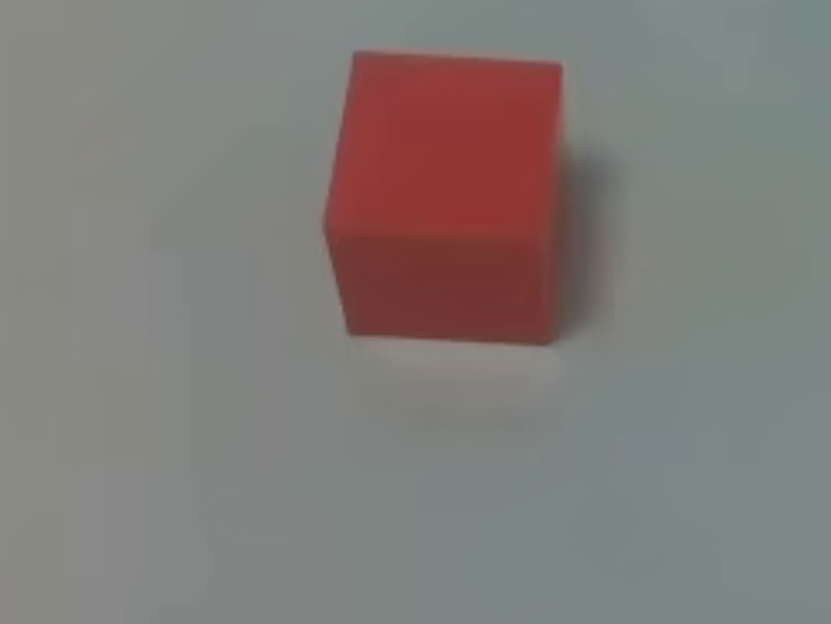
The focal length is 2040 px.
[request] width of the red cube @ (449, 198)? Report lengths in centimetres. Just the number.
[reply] 4.4
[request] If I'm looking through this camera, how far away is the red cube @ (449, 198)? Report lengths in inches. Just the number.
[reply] 14.8
